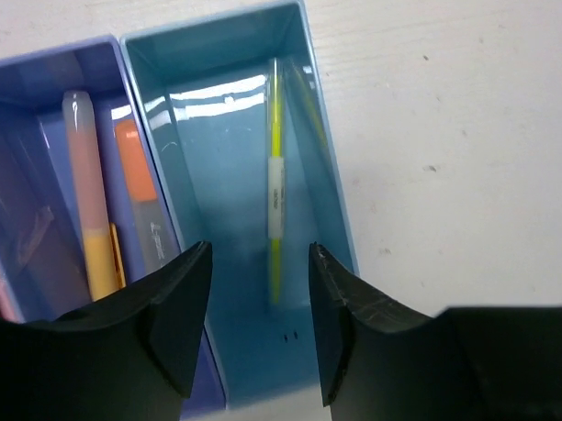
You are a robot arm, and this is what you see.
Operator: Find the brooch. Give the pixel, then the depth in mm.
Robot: Not in this picture.
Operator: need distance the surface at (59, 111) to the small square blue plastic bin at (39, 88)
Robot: 33 millimetres.
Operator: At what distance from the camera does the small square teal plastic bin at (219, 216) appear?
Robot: 220 millimetres.
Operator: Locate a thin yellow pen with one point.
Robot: (275, 198)
